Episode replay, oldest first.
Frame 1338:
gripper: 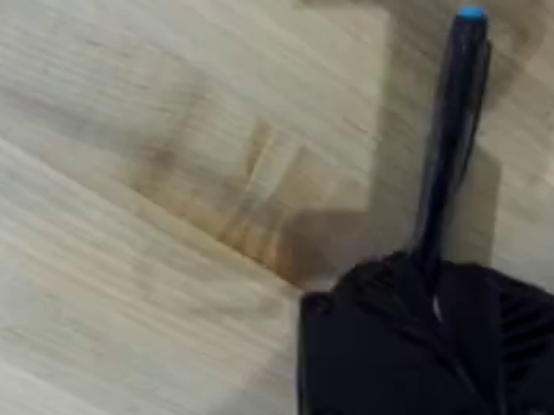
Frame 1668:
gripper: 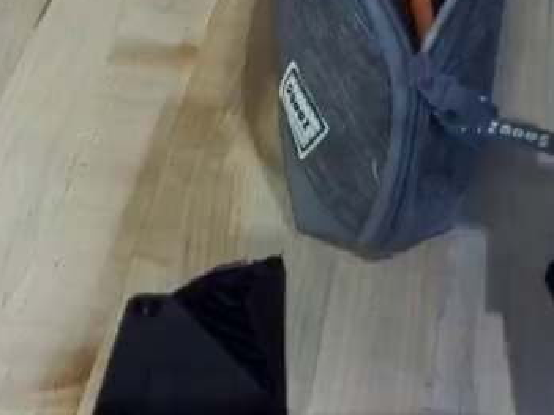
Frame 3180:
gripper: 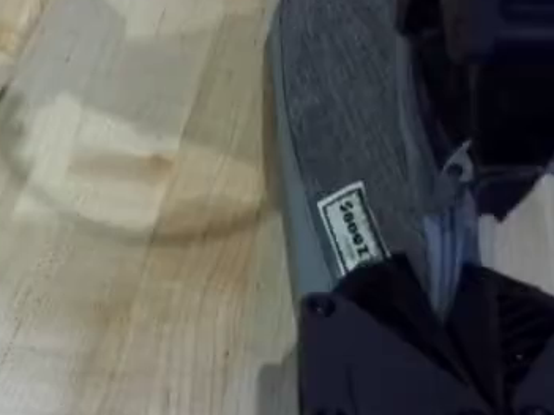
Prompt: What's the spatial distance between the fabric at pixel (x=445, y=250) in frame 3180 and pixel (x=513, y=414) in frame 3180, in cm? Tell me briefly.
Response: 6.0 cm

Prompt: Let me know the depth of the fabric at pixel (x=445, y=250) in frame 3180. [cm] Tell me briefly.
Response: Approximately 17.5 cm.

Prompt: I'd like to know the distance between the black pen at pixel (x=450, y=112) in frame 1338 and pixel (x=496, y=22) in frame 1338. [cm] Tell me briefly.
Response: roughly 3.0 cm

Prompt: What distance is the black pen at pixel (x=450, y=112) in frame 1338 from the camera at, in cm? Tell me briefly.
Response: It's about 18.7 cm away.

